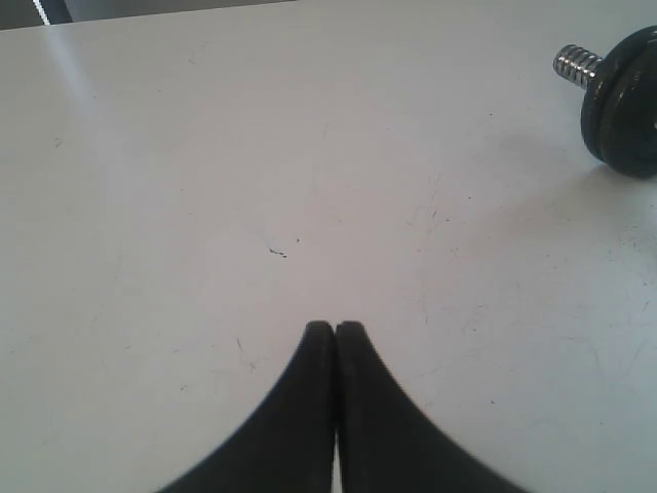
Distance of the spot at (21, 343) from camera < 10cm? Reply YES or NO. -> NO
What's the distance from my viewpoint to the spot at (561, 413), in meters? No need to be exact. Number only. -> 0.22
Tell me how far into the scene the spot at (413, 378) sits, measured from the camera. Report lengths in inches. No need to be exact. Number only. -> 9
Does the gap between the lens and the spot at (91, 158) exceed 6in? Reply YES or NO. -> YES
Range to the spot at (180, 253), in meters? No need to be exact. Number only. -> 0.32
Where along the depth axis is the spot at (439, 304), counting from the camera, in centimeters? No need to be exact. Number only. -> 27
